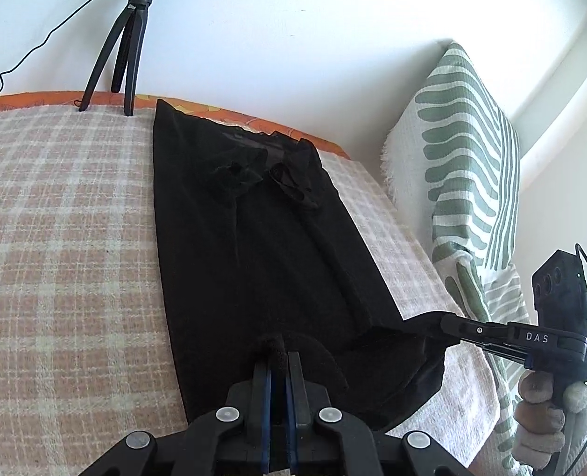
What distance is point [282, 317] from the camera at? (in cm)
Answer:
21.6
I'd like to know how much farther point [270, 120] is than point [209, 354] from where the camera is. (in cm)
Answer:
38.2
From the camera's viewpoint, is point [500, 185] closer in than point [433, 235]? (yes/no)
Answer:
No
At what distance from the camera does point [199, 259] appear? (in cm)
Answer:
21.0
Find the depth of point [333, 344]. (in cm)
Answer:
22.4
